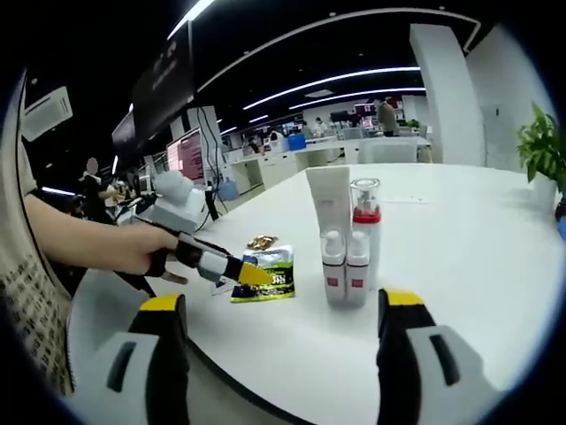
### What distance separates the sachet seen at <270, 282> from the camera in metres? Answer in a sentence.
From the viewpoint of this photo, the sachet seen at <270, 282> is 0.239 meters away.

### Given the spot at pixel <355, 182> and the spot at pixel <406, 104>, return the one farther from the camera. Answer in a sentence.
Looking at the spot at pixel <355, 182> and the spot at pixel <406, 104>, the one further back is the spot at pixel <406, 104>.

### Would you say the spot at pixel <226, 240> or the spot at pixel <349, 332> is farther from the camera? Answer in a sentence.
As for the spot at pixel <226, 240> and the spot at pixel <349, 332>, the farther away is the spot at pixel <226, 240>.

### What depth would a depth sensor at the camera report for the spot at pixel <146, 246> in metres? Tell me briefly.
The depth of the spot at pixel <146, 246> is 0.177 meters.

### Let me know the depth of the spot at pixel <171, 76>. In metres, please. Answer in a sentence.
Along the camera's viewing axis, the spot at pixel <171, 76> is 0.420 meters out.

